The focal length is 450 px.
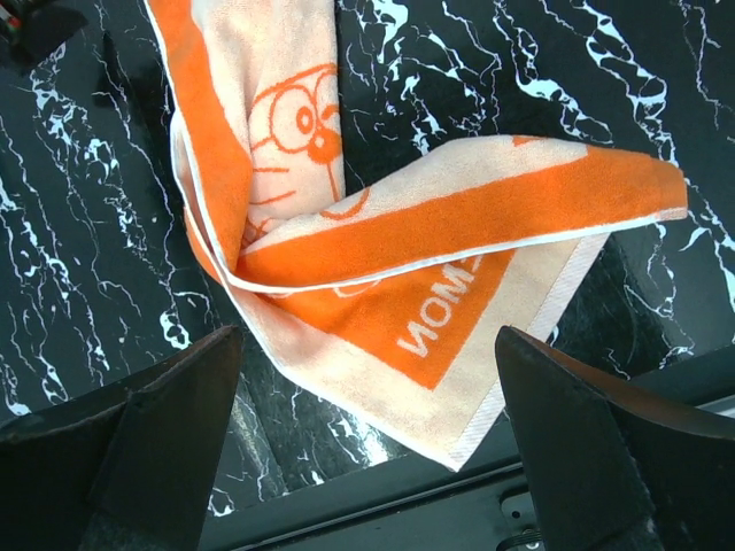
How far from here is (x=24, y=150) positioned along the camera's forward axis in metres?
0.469

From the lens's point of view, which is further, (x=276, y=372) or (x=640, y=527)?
(x=276, y=372)

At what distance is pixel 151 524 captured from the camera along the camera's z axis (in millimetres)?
90

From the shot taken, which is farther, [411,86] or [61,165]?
[61,165]

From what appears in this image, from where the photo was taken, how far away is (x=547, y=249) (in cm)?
34.6

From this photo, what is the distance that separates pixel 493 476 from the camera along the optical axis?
1.217 ft

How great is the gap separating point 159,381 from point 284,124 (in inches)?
12.97

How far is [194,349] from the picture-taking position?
122mm

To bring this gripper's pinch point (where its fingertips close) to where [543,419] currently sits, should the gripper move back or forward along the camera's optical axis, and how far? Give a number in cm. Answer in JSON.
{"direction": "back", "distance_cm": 3.9}

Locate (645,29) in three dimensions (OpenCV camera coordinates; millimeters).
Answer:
(202, -186, 328)

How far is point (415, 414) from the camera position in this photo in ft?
1.224

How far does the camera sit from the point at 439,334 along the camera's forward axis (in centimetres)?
36.9

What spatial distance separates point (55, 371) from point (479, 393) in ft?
1.426

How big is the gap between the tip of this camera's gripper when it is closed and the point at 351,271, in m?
0.195

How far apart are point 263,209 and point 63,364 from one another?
28.4 cm

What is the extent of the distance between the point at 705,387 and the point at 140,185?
51.5cm

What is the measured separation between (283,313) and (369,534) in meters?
0.208

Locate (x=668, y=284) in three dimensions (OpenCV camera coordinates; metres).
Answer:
(0.221, 0.003, 0.331)

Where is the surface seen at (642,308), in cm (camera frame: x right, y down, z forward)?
(20.4, 2.1, 33.6)

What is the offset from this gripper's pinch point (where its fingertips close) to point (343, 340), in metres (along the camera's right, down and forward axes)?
(-0.022, 0.031, 0.229)

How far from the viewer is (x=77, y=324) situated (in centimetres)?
46.1

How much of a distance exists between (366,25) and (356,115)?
0.075 m

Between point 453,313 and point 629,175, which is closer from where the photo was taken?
point 629,175

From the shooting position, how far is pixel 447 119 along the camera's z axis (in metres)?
0.365

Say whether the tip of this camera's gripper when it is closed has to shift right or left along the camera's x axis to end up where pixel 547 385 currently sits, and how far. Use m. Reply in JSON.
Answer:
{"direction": "right", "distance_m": 0.044}

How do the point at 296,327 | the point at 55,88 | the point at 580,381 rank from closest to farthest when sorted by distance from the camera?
the point at 580,381
the point at 296,327
the point at 55,88

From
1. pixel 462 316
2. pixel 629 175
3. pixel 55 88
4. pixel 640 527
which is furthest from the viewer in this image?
pixel 55 88
